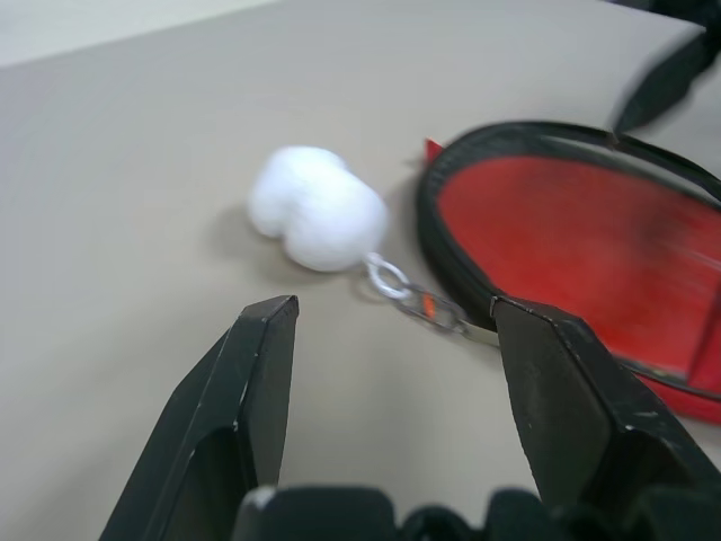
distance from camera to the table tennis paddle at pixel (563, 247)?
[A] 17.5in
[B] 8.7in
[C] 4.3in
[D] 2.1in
[B] 8.7in
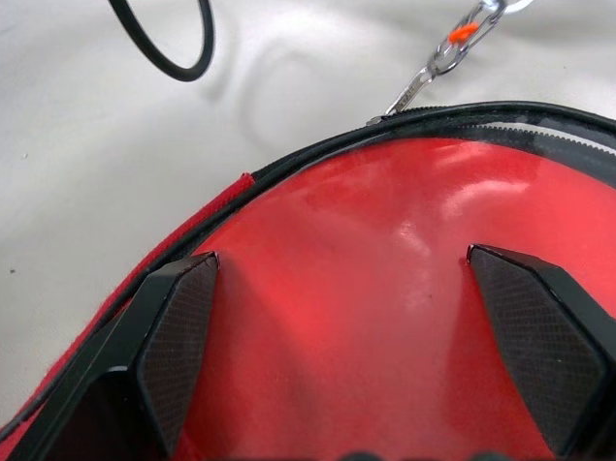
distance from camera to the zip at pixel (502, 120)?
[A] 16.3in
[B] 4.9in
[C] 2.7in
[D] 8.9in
[B] 4.9in
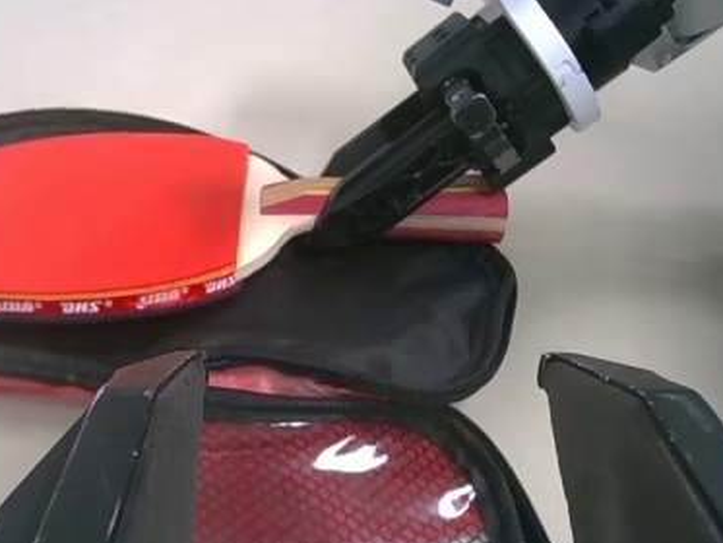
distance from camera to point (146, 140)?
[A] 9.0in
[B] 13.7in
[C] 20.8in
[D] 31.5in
[B] 13.7in
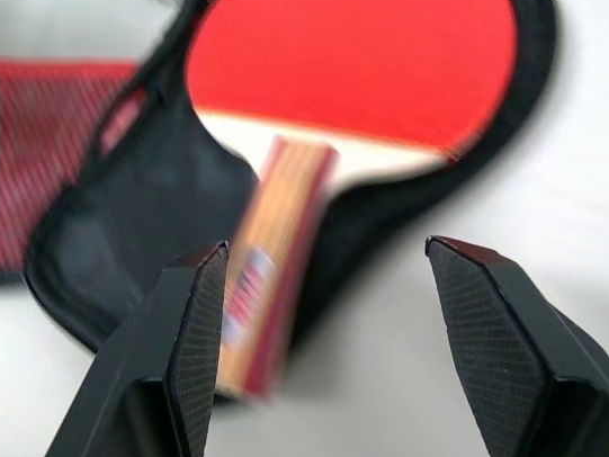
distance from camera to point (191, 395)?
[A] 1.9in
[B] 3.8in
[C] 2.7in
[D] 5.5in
[C] 2.7in
